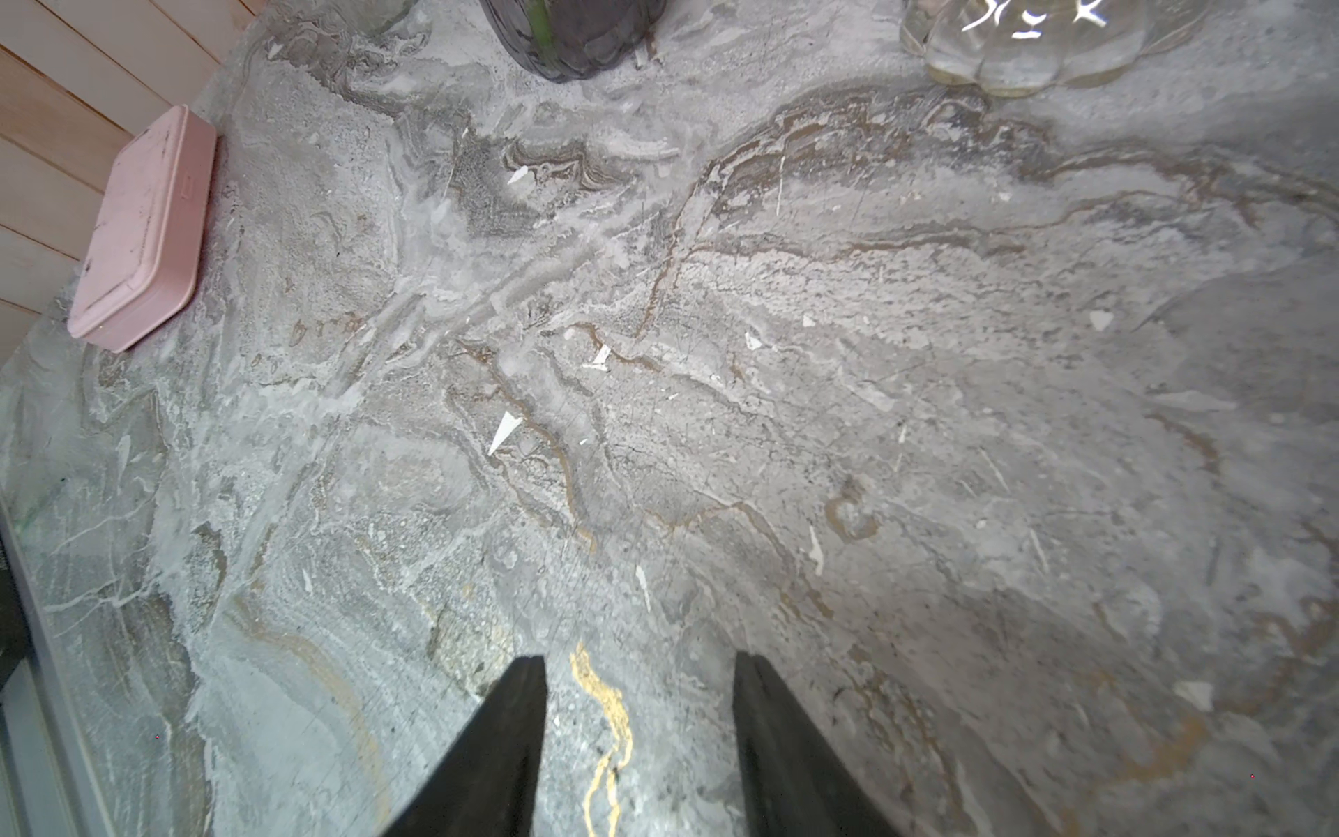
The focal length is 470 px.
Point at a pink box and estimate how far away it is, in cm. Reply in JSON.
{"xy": [137, 280], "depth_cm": 31.7}
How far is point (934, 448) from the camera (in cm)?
13.6
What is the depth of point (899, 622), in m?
0.126
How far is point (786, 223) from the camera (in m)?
0.177
